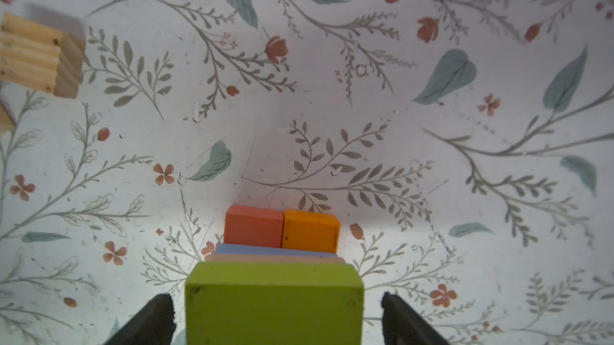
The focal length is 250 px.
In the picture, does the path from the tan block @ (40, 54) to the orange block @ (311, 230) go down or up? down
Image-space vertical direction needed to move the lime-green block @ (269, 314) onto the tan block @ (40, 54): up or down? up
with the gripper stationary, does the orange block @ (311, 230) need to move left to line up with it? yep
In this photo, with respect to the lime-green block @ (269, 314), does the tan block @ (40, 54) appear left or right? left
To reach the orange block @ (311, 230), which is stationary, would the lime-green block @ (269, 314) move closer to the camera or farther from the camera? farther
